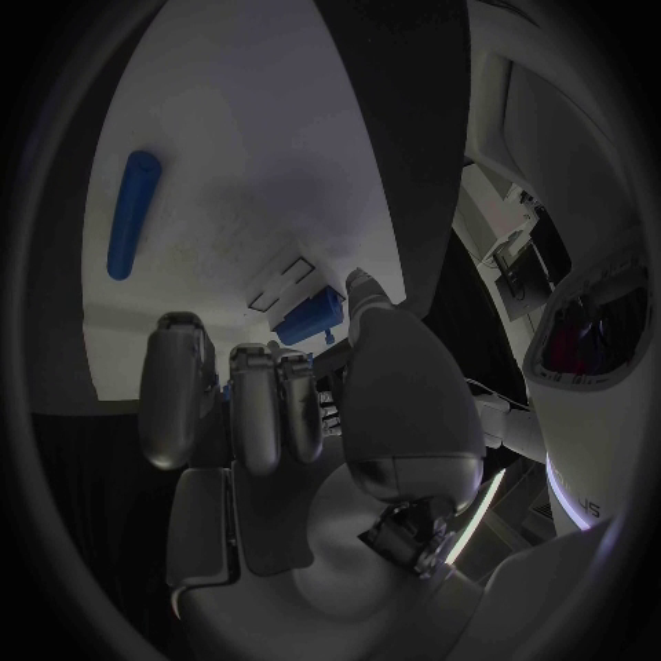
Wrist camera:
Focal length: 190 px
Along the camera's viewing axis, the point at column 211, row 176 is six centimetres out.
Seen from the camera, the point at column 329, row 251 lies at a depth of fourteen centimetres.
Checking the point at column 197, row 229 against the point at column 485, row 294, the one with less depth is the point at column 197, row 229.
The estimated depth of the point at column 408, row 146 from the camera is nine centimetres.
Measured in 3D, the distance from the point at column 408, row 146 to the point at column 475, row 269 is one hundred forty-six centimetres.
